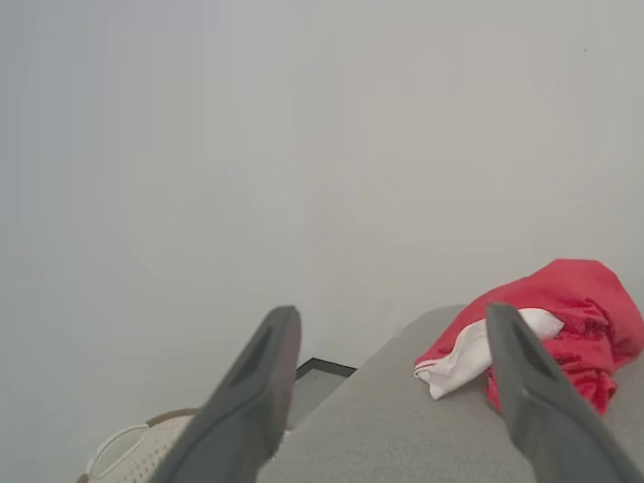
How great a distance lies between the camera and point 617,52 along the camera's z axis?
61.6cm

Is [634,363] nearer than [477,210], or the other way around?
[634,363]

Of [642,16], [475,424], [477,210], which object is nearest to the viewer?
[475,424]

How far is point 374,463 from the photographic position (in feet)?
1.144

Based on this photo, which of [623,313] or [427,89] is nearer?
[623,313]

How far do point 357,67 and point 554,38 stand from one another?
13.83 inches

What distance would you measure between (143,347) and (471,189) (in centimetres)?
63.3

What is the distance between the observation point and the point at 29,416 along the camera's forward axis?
2.423ft

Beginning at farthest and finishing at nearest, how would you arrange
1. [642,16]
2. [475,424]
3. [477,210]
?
[477,210]
[642,16]
[475,424]

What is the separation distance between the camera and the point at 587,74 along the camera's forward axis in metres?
0.648

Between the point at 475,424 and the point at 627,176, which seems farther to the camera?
the point at 627,176

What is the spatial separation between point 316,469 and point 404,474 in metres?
0.071

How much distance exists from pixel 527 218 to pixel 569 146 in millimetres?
139

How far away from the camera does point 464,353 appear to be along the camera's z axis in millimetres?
391

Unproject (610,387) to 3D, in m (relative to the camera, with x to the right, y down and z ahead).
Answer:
(0.224, 0.115, 0.335)

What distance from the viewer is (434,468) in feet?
1.070

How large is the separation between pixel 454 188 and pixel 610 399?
0.538 meters

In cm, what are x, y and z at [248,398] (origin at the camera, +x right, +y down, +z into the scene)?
(-1.2, 2.6, 7.9)

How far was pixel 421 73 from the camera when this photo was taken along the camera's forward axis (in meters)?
0.797

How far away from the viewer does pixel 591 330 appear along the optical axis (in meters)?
0.348

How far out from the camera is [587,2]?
0.619m

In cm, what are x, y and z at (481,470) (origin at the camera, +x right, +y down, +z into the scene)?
(11.0, 16.1, 31.3)

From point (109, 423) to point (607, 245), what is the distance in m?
0.873
